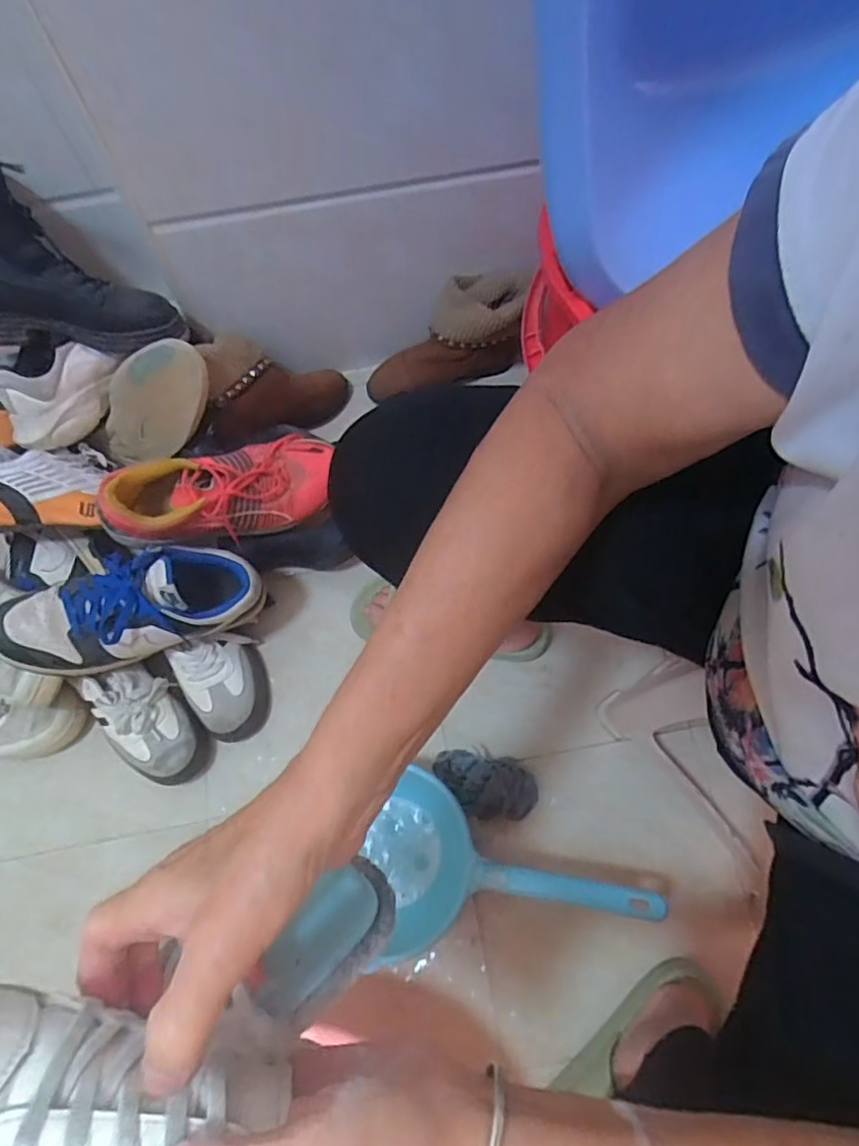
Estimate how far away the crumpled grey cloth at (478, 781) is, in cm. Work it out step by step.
Edges: (432, 772), (538, 792)
Physical size across the line of sight ≈ 12.8 cm
Size in pixels = √((538 - 432)² + (792 - 772)²) = 108 px
Focal length ≈ 600 px
Distance from the camera = focal length · physical size / size in pixels = 600 · 12.8 / 108 = 71.1 cm
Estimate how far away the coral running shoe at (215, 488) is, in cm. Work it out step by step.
Edges: (98, 516), (330, 470)
Physical size across the line of sight ≈ 28.4 cm
Size in pixels = √((330 - 98)² + (516 - 470)²) = 237 px
Distance from the camera = focal length · physical size / size in pixels = 600 · 28.4 / 237 = 71.9 cm
